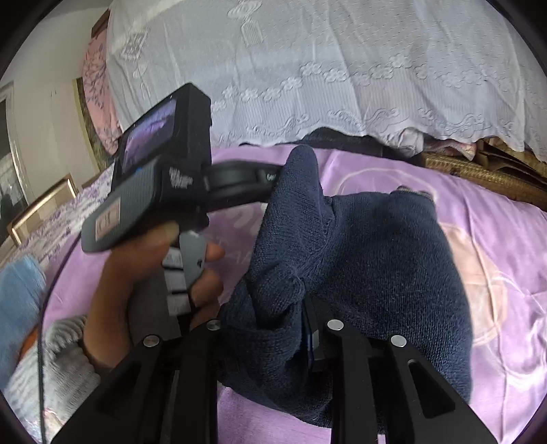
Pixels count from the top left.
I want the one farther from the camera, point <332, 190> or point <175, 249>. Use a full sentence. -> Depth comparison of point <332, 190> and point <175, 249>: the farther is point <332, 190>.
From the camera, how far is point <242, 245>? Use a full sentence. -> Point <242, 245> is at a depth of 242 mm.
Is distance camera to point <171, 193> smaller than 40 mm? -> No.
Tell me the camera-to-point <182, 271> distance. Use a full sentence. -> The distance from the camera to point <182, 271> is 109 mm.
